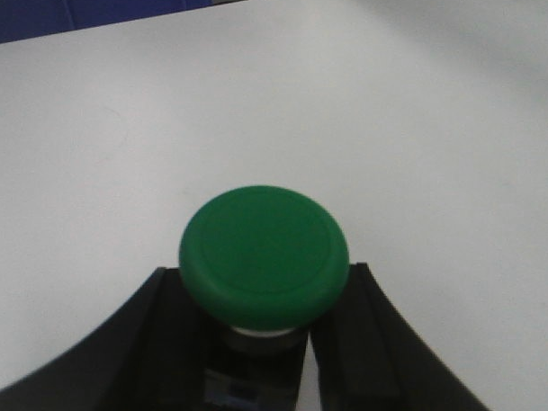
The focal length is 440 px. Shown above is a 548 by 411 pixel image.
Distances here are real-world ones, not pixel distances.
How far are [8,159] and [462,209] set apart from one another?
229 millimetres

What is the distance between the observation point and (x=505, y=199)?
0.222m

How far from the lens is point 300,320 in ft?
0.282

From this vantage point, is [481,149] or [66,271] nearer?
[66,271]

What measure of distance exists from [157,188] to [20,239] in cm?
6.3

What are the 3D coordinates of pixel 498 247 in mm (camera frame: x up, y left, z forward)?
(-18, -99, 202)

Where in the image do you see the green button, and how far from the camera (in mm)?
(264,256), 93 mm

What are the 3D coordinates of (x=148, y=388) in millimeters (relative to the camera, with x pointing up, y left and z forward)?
(-32, 22, 79)

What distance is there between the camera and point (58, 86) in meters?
0.275

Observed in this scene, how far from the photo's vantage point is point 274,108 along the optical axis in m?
0.267

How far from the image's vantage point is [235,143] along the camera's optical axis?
0.799 feet

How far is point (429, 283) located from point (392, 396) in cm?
12.5

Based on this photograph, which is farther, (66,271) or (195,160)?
(195,160)

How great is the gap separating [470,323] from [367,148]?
10.4 centimetres

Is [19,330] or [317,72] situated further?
[317,72]

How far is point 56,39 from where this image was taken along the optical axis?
31.5 centimetres

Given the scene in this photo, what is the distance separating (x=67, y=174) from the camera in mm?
222

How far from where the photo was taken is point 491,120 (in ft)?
0.871
